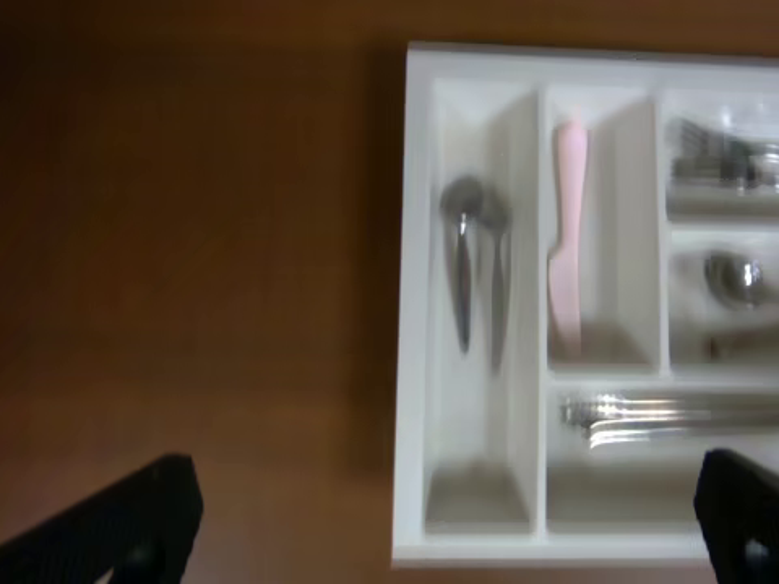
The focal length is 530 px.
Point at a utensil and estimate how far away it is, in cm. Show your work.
Pixel: (572, 137)
Opposite edges: (563, 346), (570, 122)
Size in pixels = √((570 − 563)² + (346 − 122)²) = 224 px
Real size ≈ 17.1 cm
Depth = focal length × real size ÷ size in pixels = 530 × 17.1 ÷ 224 = 40.5 cm
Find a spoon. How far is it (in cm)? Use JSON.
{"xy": [734, 276], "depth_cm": 38.8}
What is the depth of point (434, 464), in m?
0.375
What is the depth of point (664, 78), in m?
0.368
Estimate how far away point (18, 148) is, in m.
0.391
